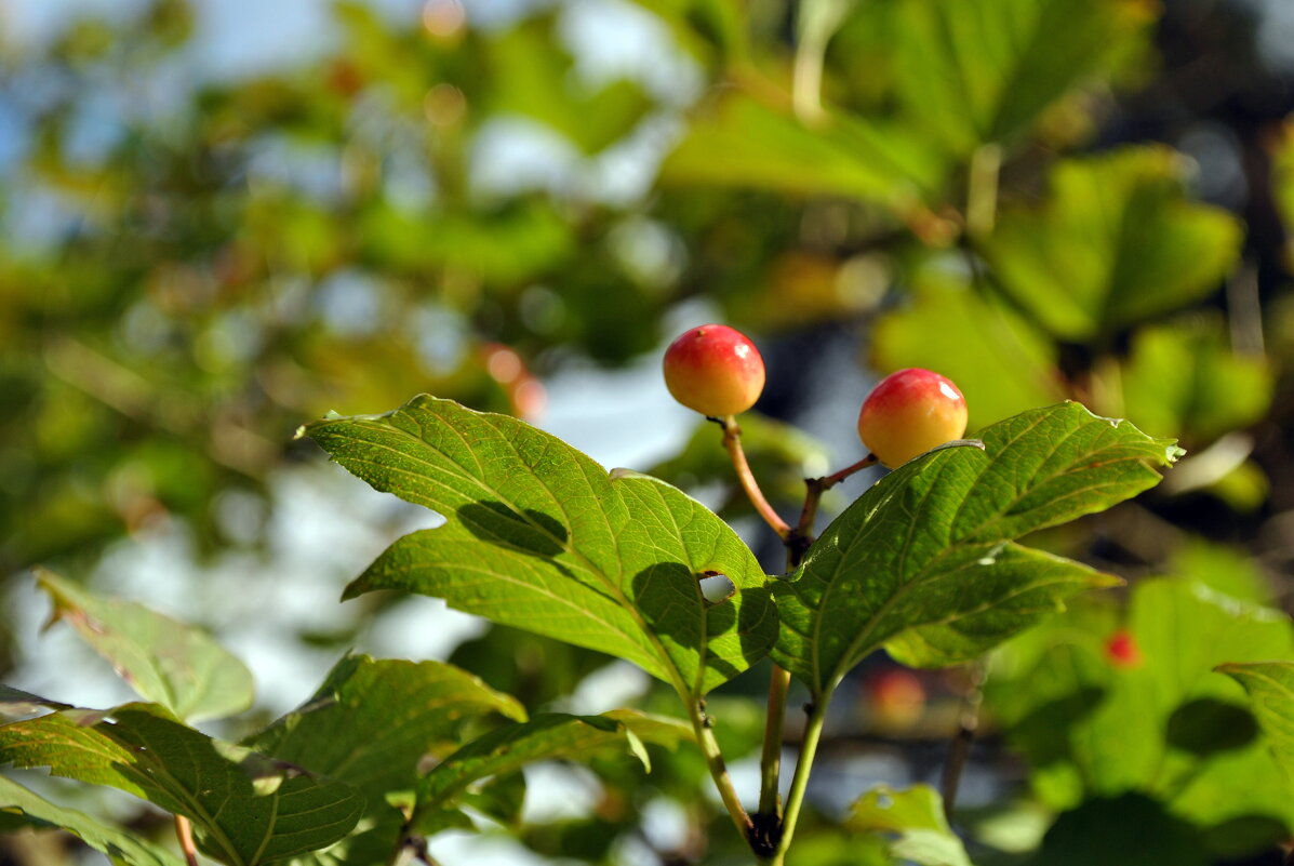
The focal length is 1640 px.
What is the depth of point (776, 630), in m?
0.146
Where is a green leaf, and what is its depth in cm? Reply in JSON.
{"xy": [557, 543], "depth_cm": 14.4}
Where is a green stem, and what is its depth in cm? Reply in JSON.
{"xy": [801, 776], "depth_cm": 14.5}
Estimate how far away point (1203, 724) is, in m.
0.187
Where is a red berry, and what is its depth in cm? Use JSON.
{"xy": [911, 415], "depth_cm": 14.5}
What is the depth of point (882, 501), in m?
0.137
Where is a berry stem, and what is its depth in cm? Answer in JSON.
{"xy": [749, 477], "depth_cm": 15.2}
